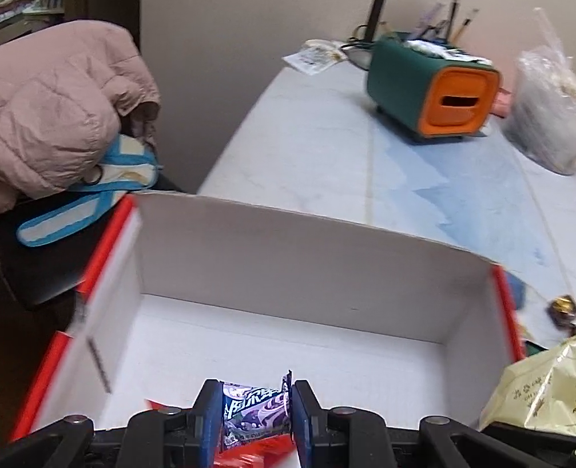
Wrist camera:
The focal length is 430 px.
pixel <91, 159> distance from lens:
79 cm
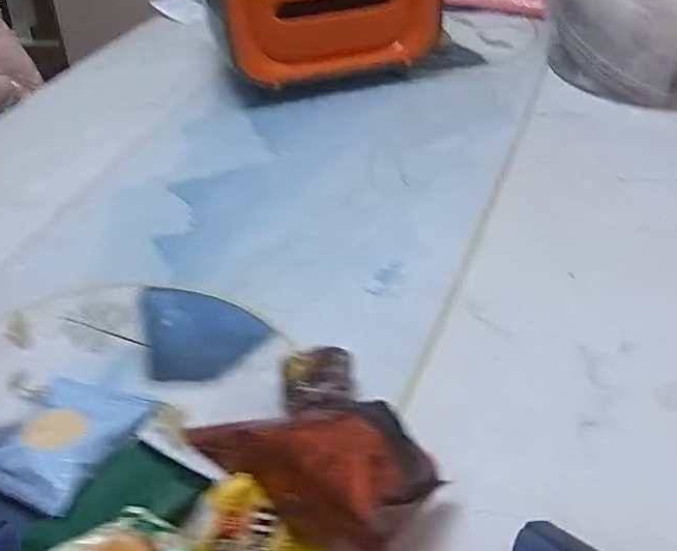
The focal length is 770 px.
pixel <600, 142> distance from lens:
58 cm
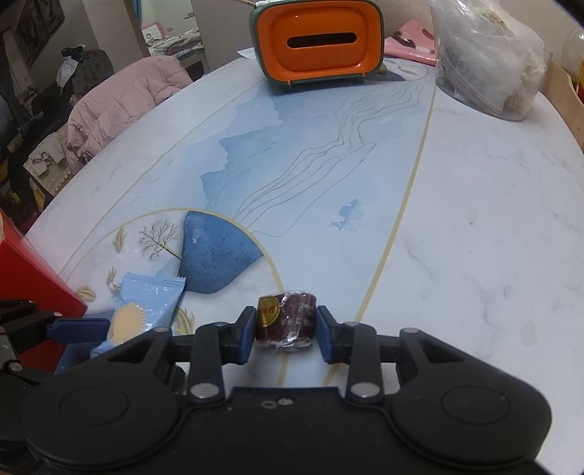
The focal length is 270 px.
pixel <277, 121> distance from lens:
32 cm
